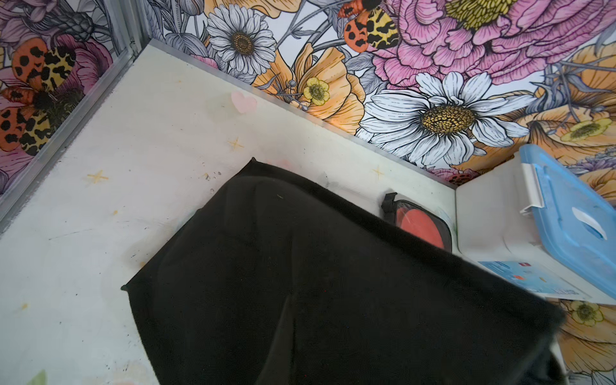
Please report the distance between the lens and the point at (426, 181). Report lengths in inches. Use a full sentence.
The z-distance from the camera to the point at (426, 181) is 23.0 inches.
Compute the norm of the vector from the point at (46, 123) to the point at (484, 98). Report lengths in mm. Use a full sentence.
The vector from the point at (46, 123) to the point at (484, 98) has a length of 737 millimeters.
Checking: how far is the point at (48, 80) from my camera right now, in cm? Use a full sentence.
The distance between the lens and the point at (48, 80) is 29.1 centimeters.
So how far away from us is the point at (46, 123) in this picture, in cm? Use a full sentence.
From the viewpoint of this photo, the point at (46, 123) is 30.9 centimeters away.
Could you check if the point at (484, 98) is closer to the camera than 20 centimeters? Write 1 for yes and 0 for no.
0
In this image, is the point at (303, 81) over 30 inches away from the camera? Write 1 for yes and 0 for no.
0
